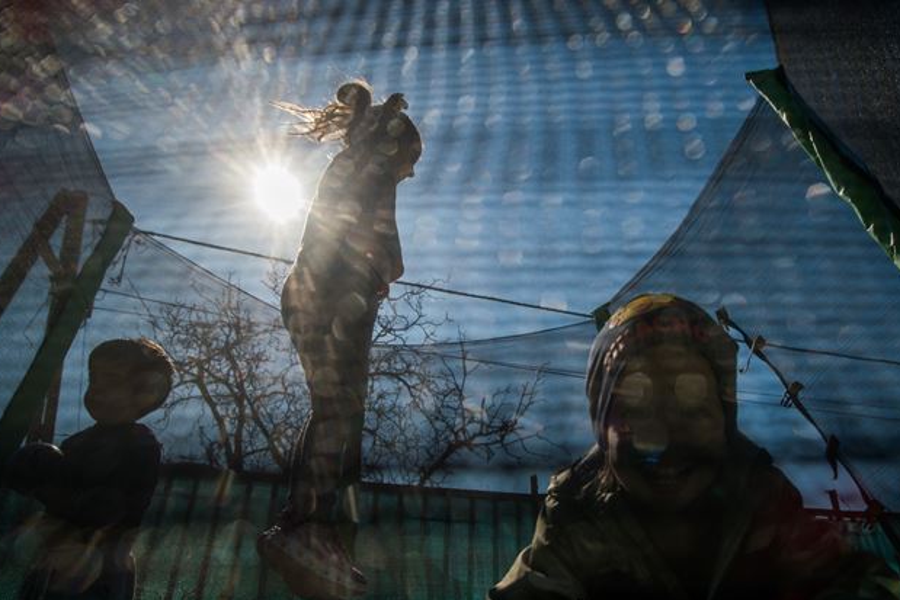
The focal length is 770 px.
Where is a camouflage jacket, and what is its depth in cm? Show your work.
Location: (684, 576)
Edge pixels: (492, 589), (893, 576)
Apparent size = √((893 - 492)² + (589 - 576)²) = 401 px
True size ≈ 55.6 cm
Depth = focal length · true size / apparent size = 770 · 55.6 / 401 = 106.8 cm
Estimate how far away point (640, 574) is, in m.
1.081
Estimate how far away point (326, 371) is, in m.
1.482
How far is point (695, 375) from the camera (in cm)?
113.9
